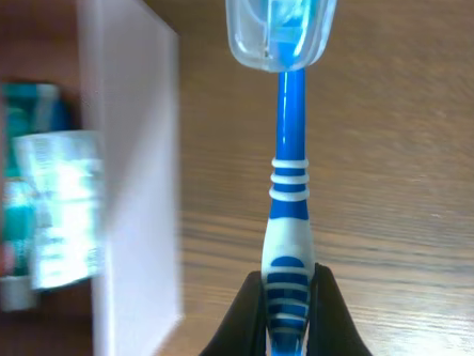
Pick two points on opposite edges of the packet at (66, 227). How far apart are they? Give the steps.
Actual size: about 8.5 cm
Edges: (56, 132), (73, 283)
Size in pixels = sqrt((73 - 56)^2 + (283 - 132)^2) = 152 px
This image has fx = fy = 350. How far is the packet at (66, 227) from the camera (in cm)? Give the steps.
Distance = focal length * actual size / size in pixels = 350 * 8.5 / 152 = 19.6 cm
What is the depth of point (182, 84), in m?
0.23
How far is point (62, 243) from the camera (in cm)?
19.2
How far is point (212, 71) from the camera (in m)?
0.22
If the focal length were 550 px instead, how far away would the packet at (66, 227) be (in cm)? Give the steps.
Distance = focal length * actual size / size in pixels = 550 * 8.5 / 152 = 30.8 cm
